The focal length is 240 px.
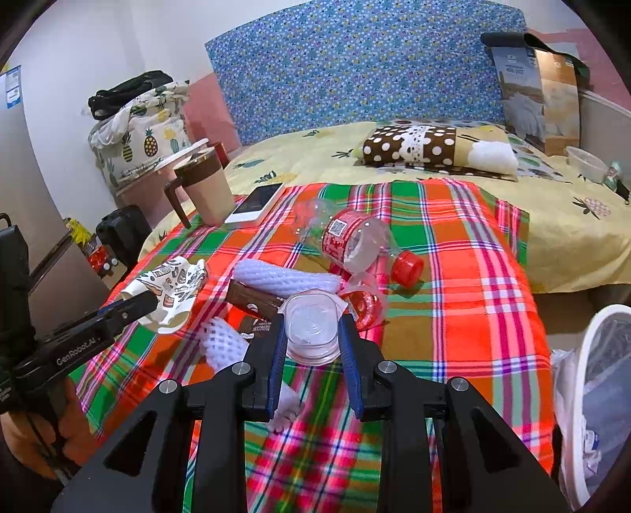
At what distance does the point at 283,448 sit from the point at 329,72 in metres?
1.447

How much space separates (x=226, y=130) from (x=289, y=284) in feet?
4.995

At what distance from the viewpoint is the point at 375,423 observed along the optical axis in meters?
0.135

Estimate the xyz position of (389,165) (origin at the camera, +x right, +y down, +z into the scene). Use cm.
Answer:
(24.2, -29.0, 66.1)

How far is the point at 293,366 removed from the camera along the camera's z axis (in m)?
0.185

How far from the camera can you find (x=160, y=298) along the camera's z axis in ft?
0.606

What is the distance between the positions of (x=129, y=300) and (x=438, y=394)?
0.675ft

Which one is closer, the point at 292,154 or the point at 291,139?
the point at 292,154

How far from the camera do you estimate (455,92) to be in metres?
0.874

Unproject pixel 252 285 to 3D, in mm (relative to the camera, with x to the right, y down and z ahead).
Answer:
(-57, 23, 238)

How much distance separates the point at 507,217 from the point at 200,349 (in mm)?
530

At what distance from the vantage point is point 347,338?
0.330ft

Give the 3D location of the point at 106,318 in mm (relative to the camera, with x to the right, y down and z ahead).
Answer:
(-137, 38, 118)

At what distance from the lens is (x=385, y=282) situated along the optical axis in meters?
0.227

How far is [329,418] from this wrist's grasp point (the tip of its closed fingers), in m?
0.076

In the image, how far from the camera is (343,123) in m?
1.193

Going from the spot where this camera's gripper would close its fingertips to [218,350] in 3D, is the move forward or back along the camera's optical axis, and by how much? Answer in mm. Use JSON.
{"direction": "forward", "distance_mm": 45}

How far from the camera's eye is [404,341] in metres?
0.174

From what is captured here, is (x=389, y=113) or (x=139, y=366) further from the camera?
(x=389, y=113)

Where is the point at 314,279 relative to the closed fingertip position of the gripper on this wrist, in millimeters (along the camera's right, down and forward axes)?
(4, -21, 87)

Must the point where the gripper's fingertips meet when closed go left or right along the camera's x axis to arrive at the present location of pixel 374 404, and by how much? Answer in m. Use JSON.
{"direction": "right", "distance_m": 0.019}

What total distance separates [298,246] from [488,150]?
1.958 ft

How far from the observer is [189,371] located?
197 millimetres

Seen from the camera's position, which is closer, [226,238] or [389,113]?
[226,238]

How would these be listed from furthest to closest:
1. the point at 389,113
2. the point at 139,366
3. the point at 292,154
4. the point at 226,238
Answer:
the point at 389,113, the point at 292,154, the point at 226,238, the point at 139,366

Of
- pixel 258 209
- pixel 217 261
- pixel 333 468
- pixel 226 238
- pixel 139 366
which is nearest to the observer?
pixel 333 468

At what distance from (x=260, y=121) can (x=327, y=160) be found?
772mm
